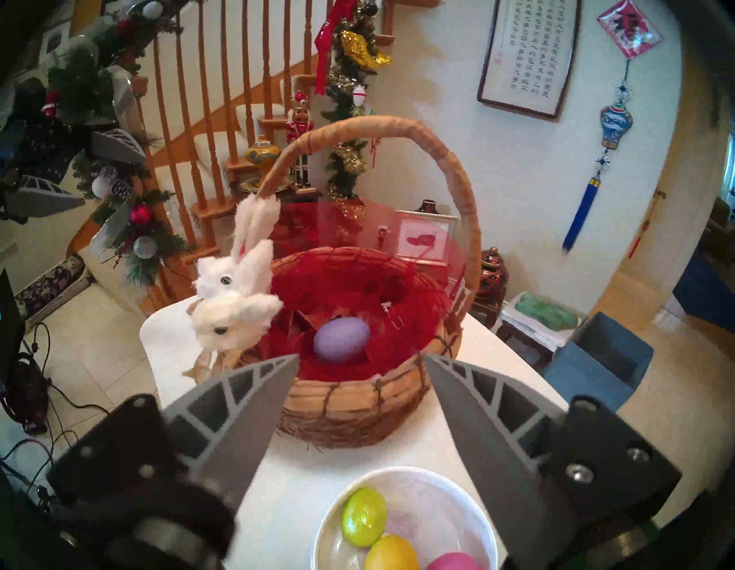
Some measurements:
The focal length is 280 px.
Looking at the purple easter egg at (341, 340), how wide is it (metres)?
The purple easter egg at (341, 340): about 0.053 metres.
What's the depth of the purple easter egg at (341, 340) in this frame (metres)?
Close to 0.242 metres.
